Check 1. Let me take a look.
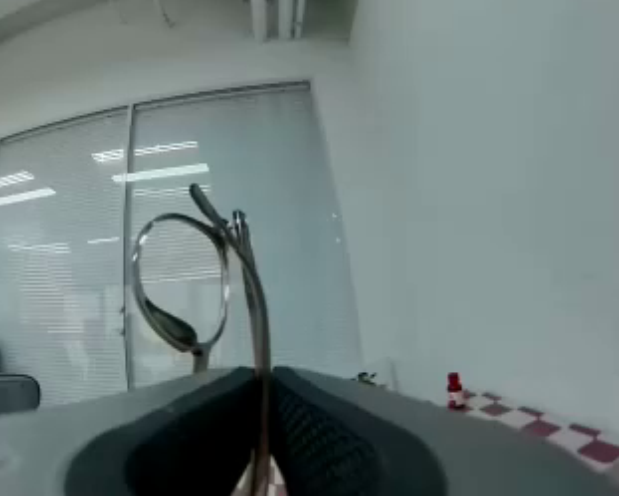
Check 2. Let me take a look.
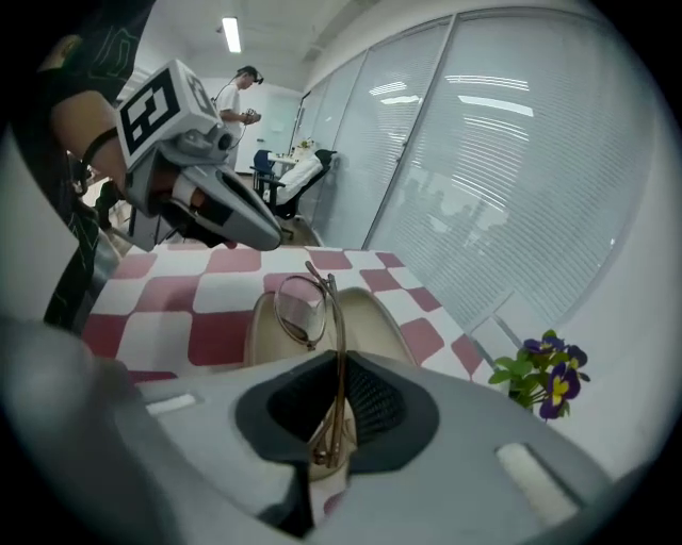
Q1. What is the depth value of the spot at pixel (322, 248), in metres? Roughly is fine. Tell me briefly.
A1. Around 0.3 meters.

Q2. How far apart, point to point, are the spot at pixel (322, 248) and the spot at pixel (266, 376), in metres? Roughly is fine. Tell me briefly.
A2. Just about 0.3 meters.

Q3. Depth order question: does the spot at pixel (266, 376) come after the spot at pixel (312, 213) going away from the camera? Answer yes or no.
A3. No.

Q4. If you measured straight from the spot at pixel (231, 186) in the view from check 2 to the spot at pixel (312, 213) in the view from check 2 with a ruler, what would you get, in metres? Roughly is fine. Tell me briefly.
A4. Around 2.1 meters.

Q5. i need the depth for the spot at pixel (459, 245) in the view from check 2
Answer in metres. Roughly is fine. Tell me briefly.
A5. Estimated at 0.6 meters.

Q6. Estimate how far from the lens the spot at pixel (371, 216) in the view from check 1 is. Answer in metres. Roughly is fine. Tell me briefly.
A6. Roughly 1.4 meters.

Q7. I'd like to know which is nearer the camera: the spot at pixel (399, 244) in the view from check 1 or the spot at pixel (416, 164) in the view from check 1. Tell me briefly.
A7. The spot at pixel (416, 164) in the view from check 1 is nearer the lens.

